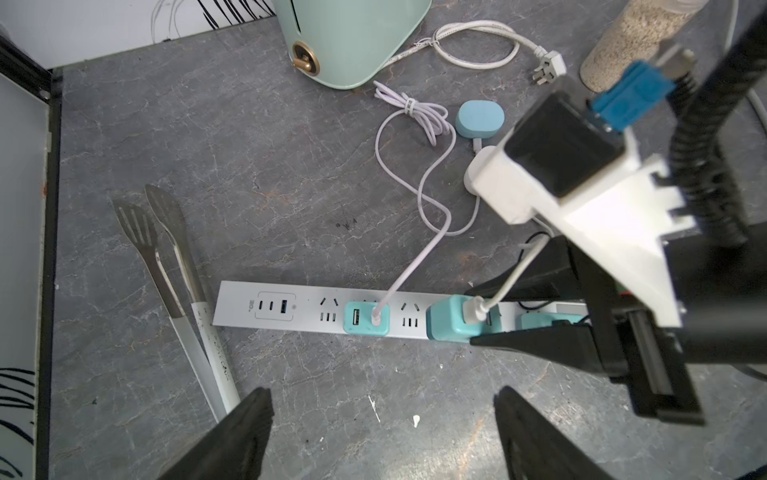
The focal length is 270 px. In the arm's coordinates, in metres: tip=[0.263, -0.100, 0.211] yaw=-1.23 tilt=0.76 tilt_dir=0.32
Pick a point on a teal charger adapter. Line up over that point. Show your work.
Teal charger adapter: at (358, 311)
Spot straight below the gripper: (378, 350)
Gap right in the image ≈ -0.018 m
Gap up in the image ≈ 0.035 m
Image right, in the arm's axes = (cos(yaw), sin(yaw)) = (cos(-1.23), sin(-1.23)) = (0.334, -0.942)
Image up, in the arm's axes = (-sin(yaw), cos(yaw)) = (0.942, 0.334)
Move = gap right × image right + gap up × image up = -0.018 × (0.334, -0.942) + 0.035 × (0.942, 0.334) = (0.027, 0.029) m
New position = tip + move = (0.263, -0.100) + (0.027, 0.029) = (0.290, -0.071) m
Length of the move = √(0.027² + 0.029²) = 0.040 m
Lined up to begin with (within 0.02 m)? 0.040 ≥ 0.02, so no
